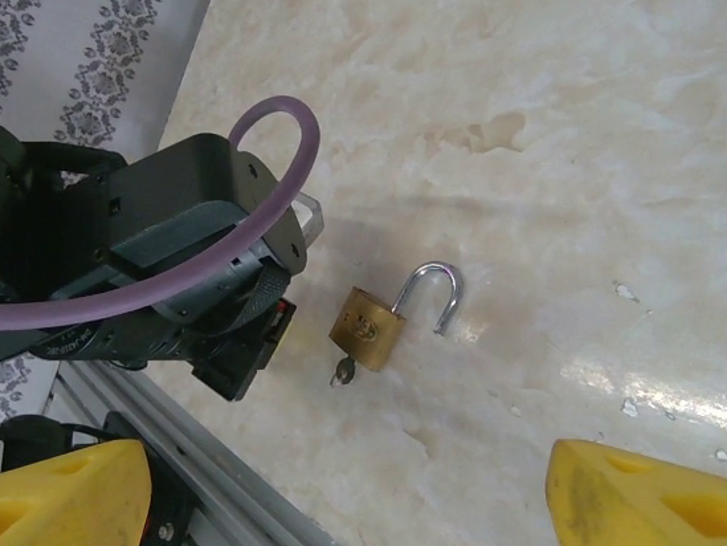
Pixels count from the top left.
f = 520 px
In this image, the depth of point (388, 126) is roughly 39.5 centimetres.
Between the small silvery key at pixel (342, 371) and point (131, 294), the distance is 21.4 centimetres.
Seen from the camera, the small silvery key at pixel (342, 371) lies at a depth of 35.4 centimetres.
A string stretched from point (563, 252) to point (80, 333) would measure 23.6 centimetres.
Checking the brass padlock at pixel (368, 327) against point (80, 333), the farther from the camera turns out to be the brass padlock at pixel (368, 327).
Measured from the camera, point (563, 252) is 28.0 centimetres away.
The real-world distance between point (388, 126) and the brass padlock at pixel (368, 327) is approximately 15.9 centimetres.
